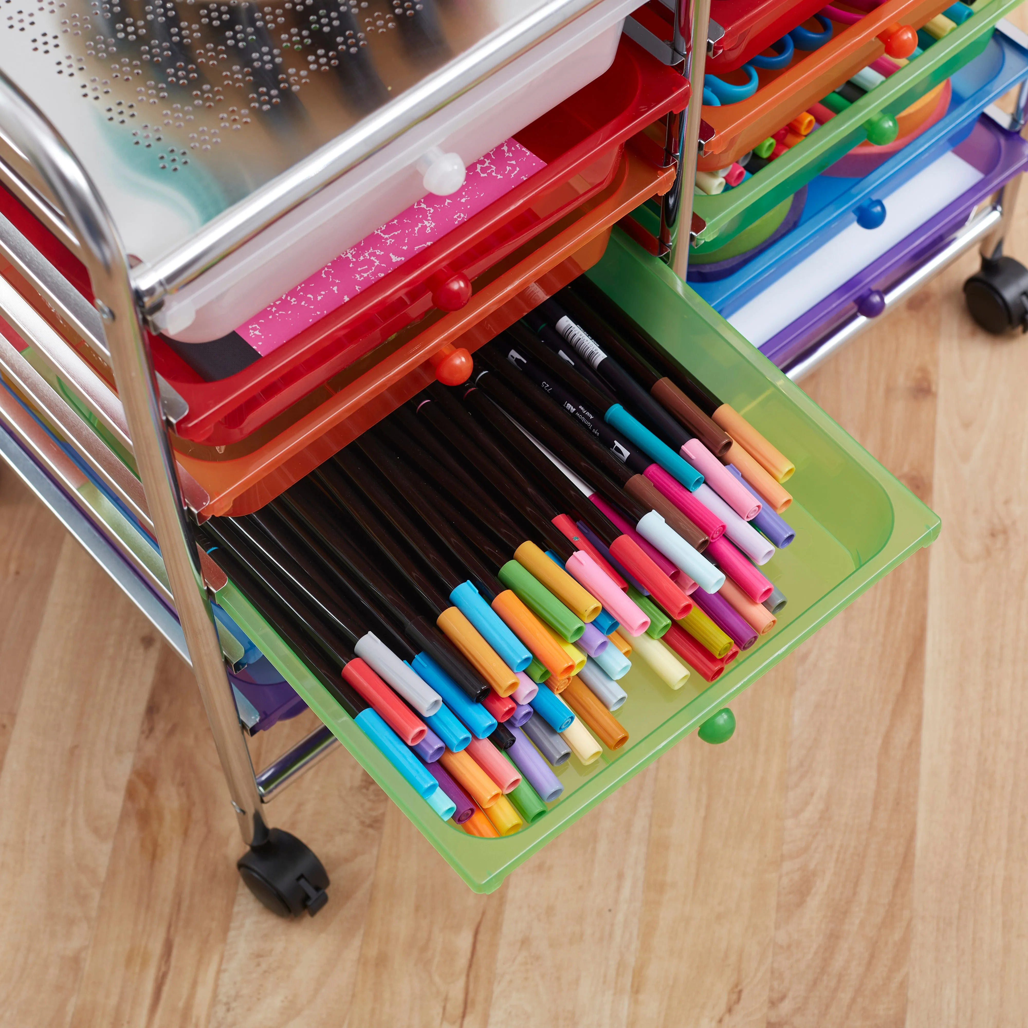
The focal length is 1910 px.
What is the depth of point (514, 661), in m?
0.825
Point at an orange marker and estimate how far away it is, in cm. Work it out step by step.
Pixel: (532, 635)
Edge pixels: (500, 594), (566, 678)
Apparent span = sqrt((566 - 500)**2 + (678 - 594)**2) = 107 px
Physical span ~ 4.6 cm
Distance = focal length * physical span / apparent span = 1910 * 4.6 / 107 = 82.1 cm
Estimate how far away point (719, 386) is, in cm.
90.0
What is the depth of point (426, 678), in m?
0.829
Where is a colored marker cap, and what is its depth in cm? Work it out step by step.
Pixel: (396, 752)
Edge pixels: (361, 712), (431, 794)
Apparent span = sqrt((431 - 361)**2 + (794 - 712)**2) = 108 px
Physical span ~ 4.6 cm
Distance = focal length * physical span / apparent span = 1910 * 4.6 / 108 = 81.4 cm
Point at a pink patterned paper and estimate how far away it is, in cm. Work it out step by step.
Pixel: (390, 247)
Edge pixels: (251, 342), (532, 154)
Apparent span = sqrt((532 - 251)**2 + (342 - 154)**2) = 338 px
Physical span ~ 13.7 cm
Distance = focal length * physical span / apparent span = 1910 * 13.7 / 338 = 77.4 cm
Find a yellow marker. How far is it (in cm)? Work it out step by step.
Pixel: (557, 582)
Edge pixels: (518, 547), (596, 616)
Apparent span = sqrt((596 - 518)**2 + (616 - 547)**2) = 104 px
Physical span ~ 4.6 cm
Distance = focal length * physical span / apparent span = 1910 * 4.6 / 104 = 84.5 cm
